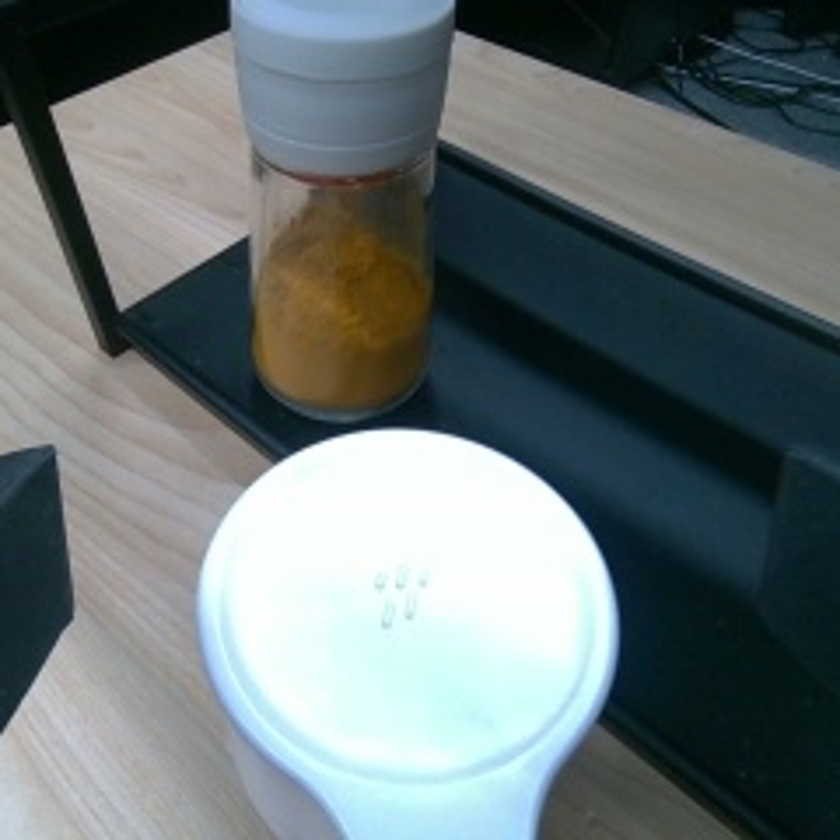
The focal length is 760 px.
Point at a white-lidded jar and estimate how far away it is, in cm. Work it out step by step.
Pixel: (407, 603)
Endpoints: (201, 635), (614, 635)
Span in the image = 614 - 201 = 413 px
Actual span ≈ 5.6 cm
Distance = focal length · actual span / span in the image = 760 · 5.6 / 413 = 10.3 cm
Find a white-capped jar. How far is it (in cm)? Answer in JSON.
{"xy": [341, 61], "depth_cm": 17.5}
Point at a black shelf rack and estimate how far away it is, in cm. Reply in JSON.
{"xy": [827, 502], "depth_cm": 7.9}
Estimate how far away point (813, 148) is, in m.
1.542
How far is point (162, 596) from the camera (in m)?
0.250
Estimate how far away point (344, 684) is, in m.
0.098
